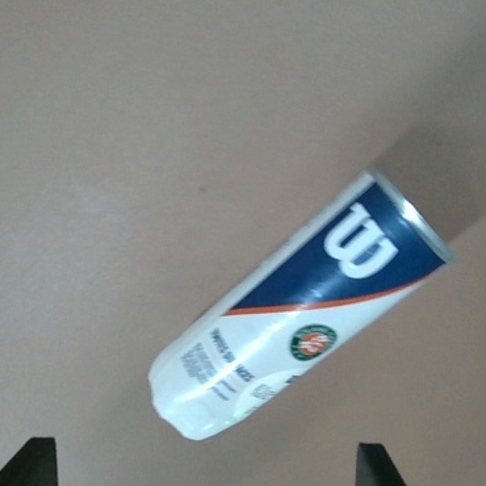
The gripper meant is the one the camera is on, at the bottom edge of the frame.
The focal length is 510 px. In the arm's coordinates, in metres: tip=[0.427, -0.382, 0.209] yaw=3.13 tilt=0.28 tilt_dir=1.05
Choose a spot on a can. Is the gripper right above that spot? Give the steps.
Can: at (302, 308)
Spot straight below the gripper: (256, 298)
Gap right in the image ≈ 0.027 m
Gap up in the image ≈ -0.002 m
Image right, in the arm's axes = (cos(yaw), sin(yaw)) = (cos(3.13), sin(3.13)) = (-1.000, 0.012)
Image up, in the arm's axes = (-sin(yaw), cos(yaw)) = (-0.012, -1.000)
Move = gap right × image right + gap up × image up = 0.027 × (-1.000, 0.012) + (-0.002) × (-0.012, -1.000) = (-0.027, 0.002) m
Goal = tip + move = (0.427, -0.382) + (-0.027, 0.002) = (0.400, -0.380) m
Distance to move = √((-0.027)² + 0.002²) = 0.027 m
Lined up (within 0.02 m)? 0.027 ≥ 0.02, so no
